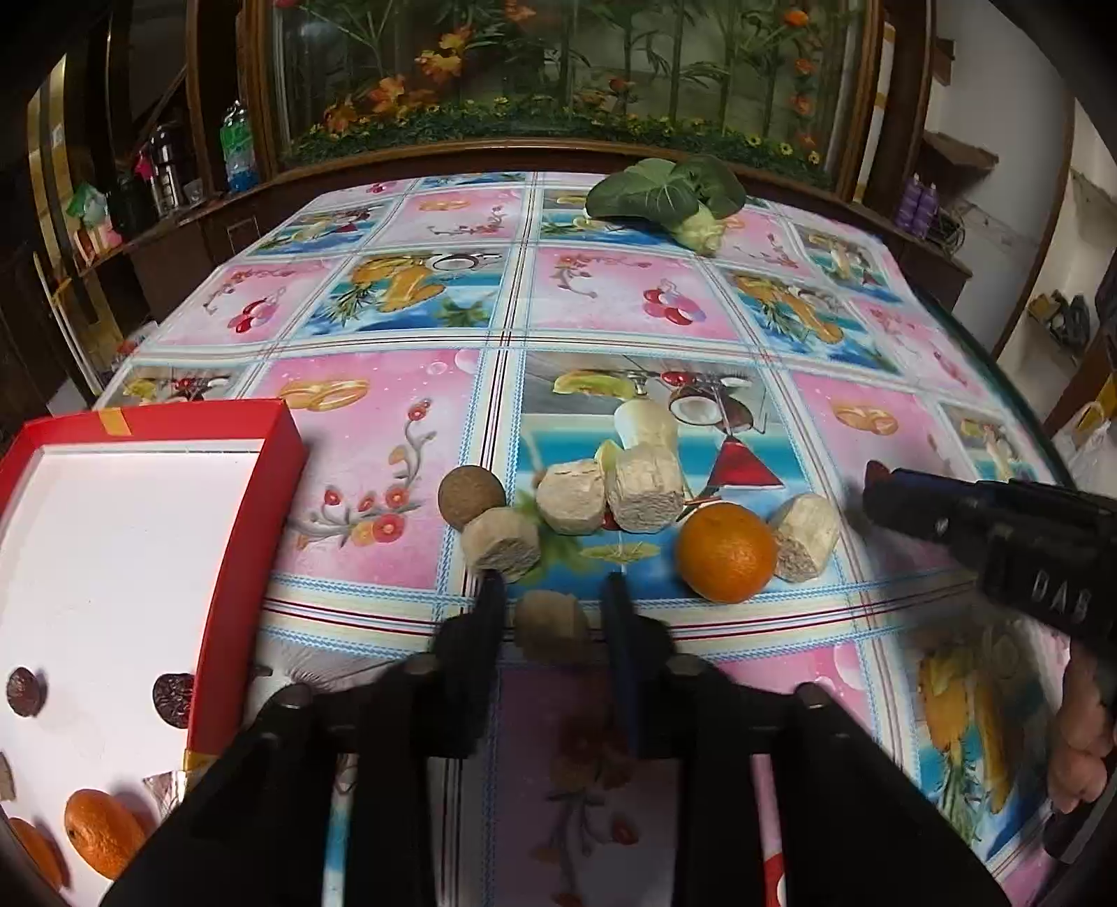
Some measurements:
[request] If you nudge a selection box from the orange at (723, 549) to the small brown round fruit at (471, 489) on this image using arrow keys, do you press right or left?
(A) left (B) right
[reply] (A)
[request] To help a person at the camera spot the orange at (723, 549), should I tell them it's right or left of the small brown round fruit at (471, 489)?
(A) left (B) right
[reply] (B)
